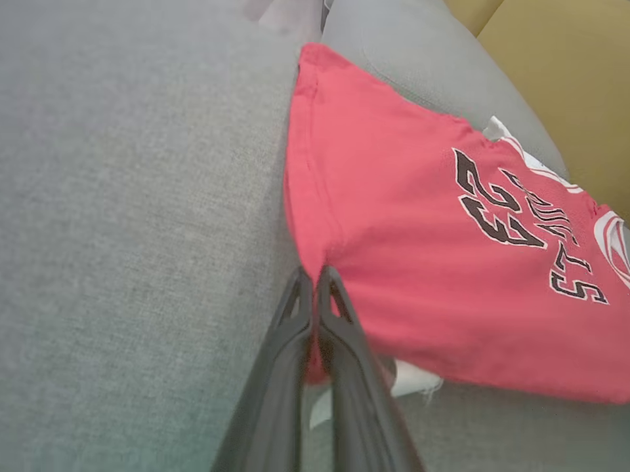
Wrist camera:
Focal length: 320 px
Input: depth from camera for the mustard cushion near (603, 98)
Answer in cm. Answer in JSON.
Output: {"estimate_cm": 74.0}
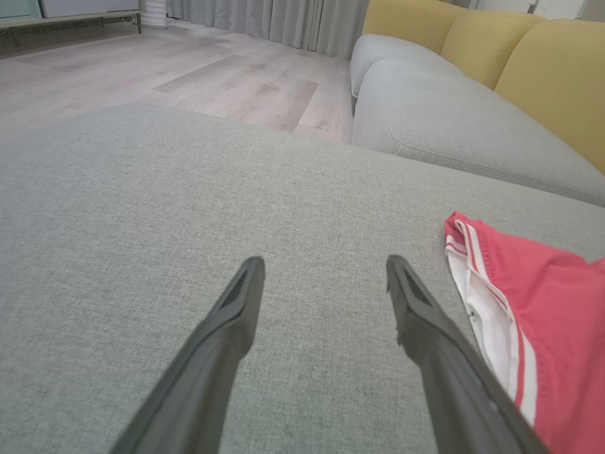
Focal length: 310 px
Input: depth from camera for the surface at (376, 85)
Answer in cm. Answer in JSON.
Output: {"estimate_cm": 102.1}
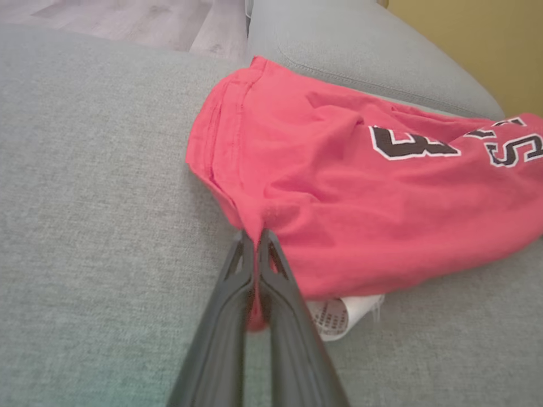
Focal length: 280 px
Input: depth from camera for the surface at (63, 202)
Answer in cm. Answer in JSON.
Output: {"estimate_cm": 13.3}
